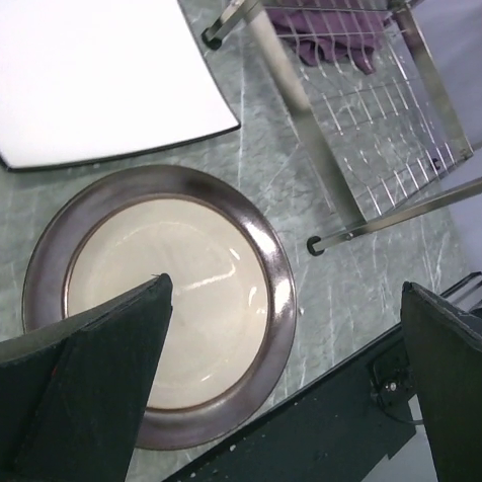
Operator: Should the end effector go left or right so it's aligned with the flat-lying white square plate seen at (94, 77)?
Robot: Left
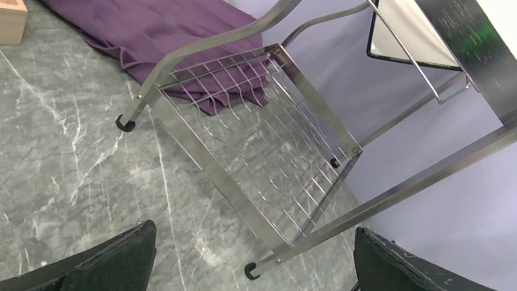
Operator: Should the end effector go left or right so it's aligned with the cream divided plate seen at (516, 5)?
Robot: Right
